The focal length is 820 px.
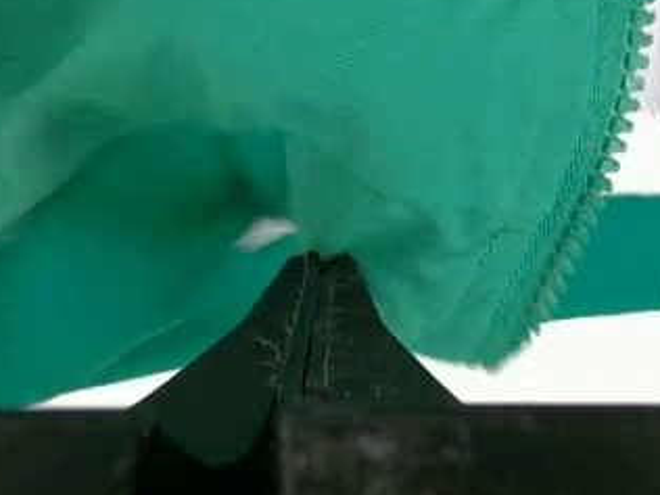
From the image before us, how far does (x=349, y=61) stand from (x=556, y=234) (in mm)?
74

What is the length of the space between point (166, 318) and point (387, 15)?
9.8 centimetres

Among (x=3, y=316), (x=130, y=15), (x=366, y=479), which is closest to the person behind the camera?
(x=366, y=479)

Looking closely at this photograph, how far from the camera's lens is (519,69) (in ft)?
0.672

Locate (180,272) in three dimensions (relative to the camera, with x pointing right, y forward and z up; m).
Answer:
(-0.039, 0.220, -0.006)

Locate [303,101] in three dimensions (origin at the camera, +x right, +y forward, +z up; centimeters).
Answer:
(-0.6, 20.1, 3.6)

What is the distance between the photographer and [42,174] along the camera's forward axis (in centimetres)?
20.5

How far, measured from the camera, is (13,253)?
21.4 centimetres

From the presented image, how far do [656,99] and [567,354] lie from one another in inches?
3.44

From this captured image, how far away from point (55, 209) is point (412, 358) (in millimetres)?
142

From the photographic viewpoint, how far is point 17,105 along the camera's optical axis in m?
0.196

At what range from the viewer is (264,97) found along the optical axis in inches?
7.90

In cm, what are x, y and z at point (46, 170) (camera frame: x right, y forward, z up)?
(-7.0, 20.5, 1.9)

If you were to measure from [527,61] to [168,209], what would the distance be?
0.101 metres

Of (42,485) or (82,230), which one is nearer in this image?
(42,485)

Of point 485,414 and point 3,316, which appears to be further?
point 3,316

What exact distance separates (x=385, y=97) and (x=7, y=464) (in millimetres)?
175

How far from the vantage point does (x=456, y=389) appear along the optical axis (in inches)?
10.16

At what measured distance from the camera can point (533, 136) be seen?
0.211 metres

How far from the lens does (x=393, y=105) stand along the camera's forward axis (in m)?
0.202

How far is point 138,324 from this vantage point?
0.726ft

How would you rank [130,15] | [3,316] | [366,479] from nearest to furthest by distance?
[366,479]
[130,15]
[3,316]

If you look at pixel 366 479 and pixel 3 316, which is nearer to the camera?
pixel 366 479
